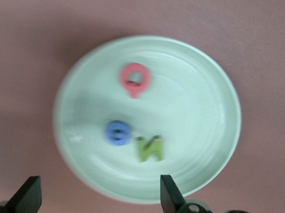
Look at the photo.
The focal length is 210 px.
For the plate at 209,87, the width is 0.198 m.
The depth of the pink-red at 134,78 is 0.231 m.
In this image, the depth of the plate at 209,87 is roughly 0.221 m.
